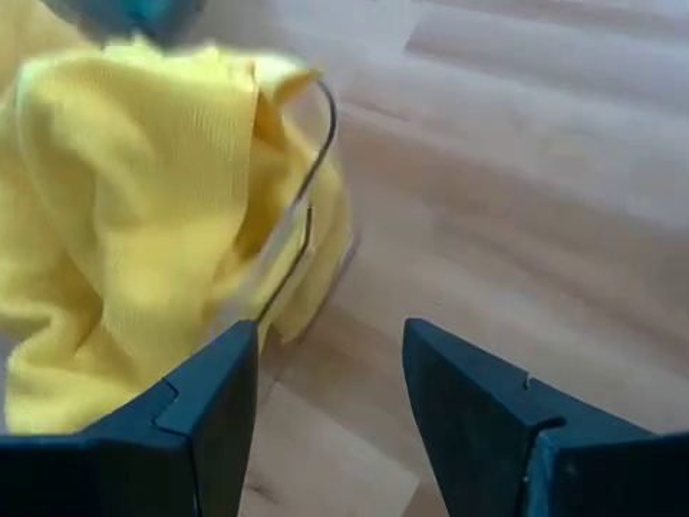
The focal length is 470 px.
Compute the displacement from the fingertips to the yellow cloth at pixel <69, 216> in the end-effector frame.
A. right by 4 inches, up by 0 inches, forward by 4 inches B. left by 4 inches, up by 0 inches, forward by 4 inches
B
